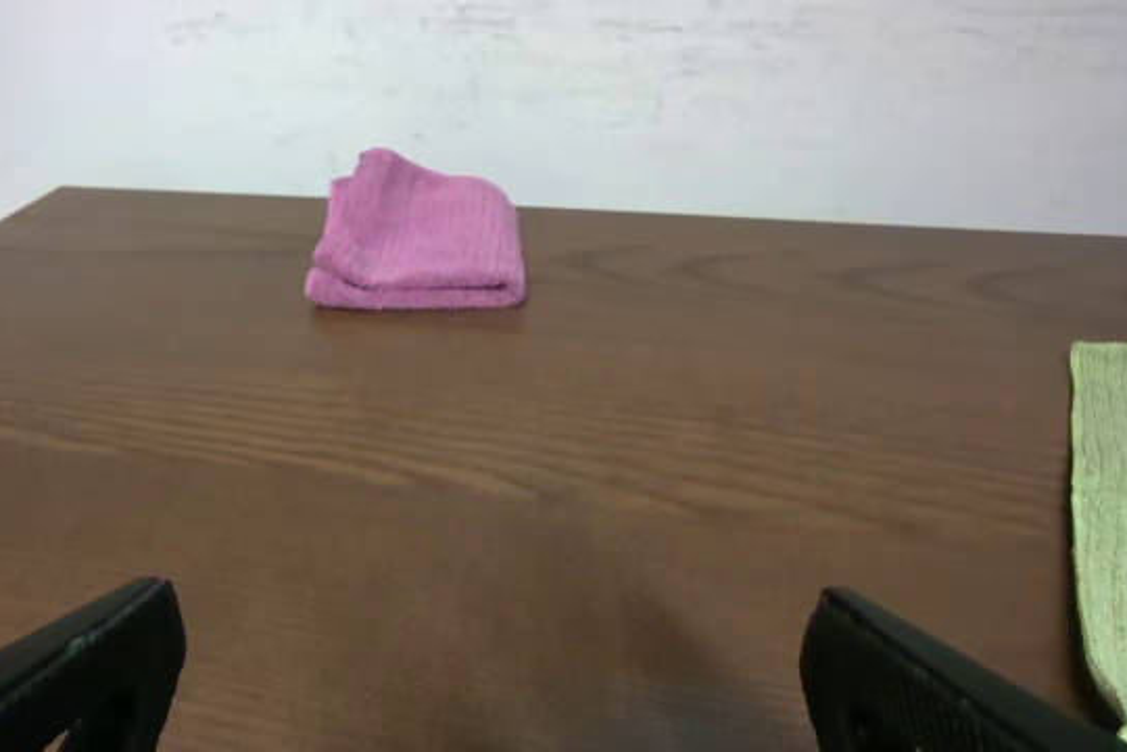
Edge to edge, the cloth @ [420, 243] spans 135 millimetres.
